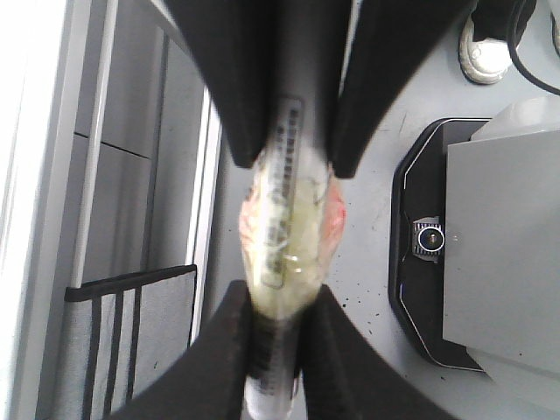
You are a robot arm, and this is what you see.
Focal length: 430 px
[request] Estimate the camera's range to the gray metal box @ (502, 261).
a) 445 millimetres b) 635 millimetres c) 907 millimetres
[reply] b)
